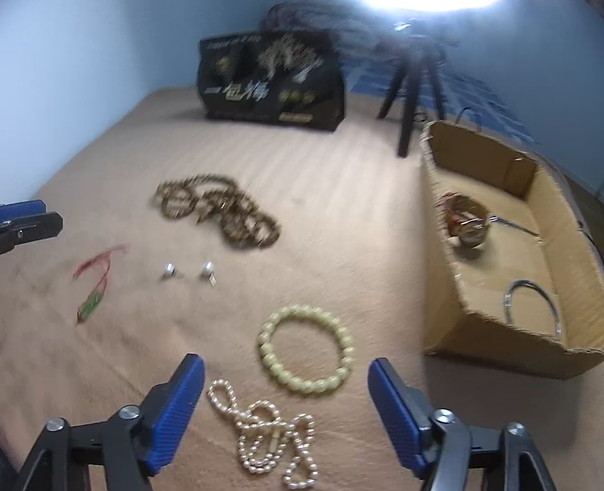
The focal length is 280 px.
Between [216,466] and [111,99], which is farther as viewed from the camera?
[111,99]

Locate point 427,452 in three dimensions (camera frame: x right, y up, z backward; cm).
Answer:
(3.7, -5.5, -5.5)

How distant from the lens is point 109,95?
0.46 metres

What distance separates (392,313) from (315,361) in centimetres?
6.6

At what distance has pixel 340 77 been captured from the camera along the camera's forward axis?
13.31 inches

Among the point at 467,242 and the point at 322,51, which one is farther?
the point at 322,51

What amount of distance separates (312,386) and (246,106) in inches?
15.88

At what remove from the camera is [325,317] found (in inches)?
7.17

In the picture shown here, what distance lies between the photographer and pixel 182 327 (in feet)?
0.59

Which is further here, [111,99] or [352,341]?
[111,99]

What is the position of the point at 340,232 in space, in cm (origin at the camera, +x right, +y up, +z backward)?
(3.3, 1.1, -23.9)

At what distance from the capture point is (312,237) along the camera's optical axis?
0.23 meters

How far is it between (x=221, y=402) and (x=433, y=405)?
13.6 centimetres

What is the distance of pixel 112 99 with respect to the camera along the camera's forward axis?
1.560 ft

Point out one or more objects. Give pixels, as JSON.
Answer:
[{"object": "tangled brown bead string", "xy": [216, 210]}, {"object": "open cardboard box", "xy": [586, 286]}, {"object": "pale bead bracelet", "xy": [304, 349]}, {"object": "thin bangle", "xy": [530, 306]}]

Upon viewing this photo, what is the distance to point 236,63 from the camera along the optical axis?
0.36 metres

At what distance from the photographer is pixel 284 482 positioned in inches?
4.46

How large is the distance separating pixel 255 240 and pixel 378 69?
0.90 meters
